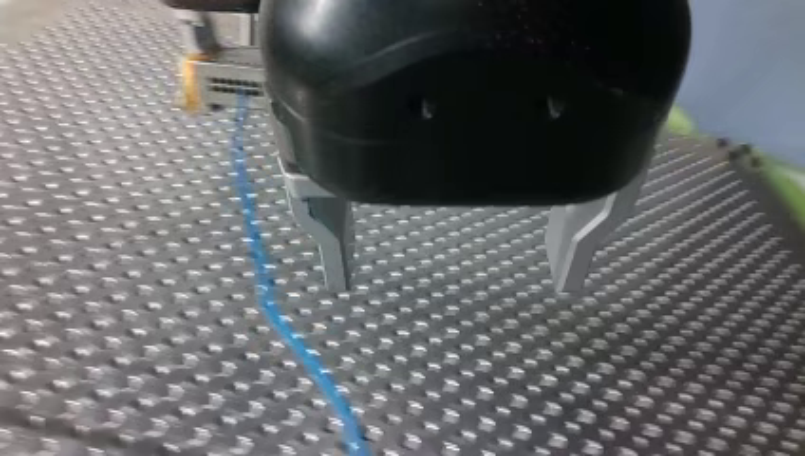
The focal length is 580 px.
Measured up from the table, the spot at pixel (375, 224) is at 0.0 cm.
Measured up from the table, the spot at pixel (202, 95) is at 11.8 cm.
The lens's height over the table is 26.0 cm.
